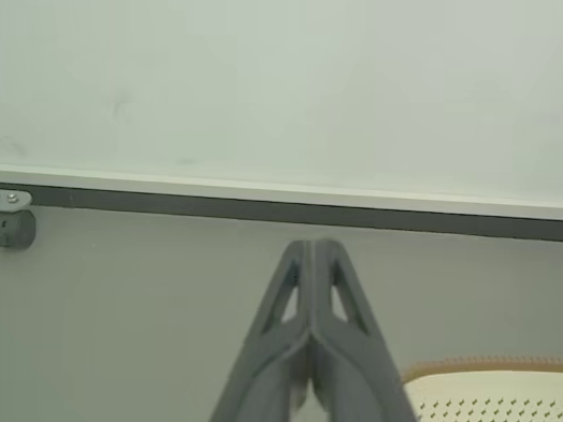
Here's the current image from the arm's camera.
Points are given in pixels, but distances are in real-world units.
d(the point at x=400, y=46, the point at x=544, y=75)	18.6 cm
the point at x=400, y=46 depth estimate	63.5 cm
estimated 3D distance, the point at x=520, y=116 to the point at x=46, y=282	66.6 cm
viewer distance to the point at x=520, y=116	67.3 cm
camera-to-point at x=544, y=75 distance	63.9 cm
distance from camera to the point at x=301, y=48	64.8 cm
the point at x=46, y=282 camera distance	70.3 cm
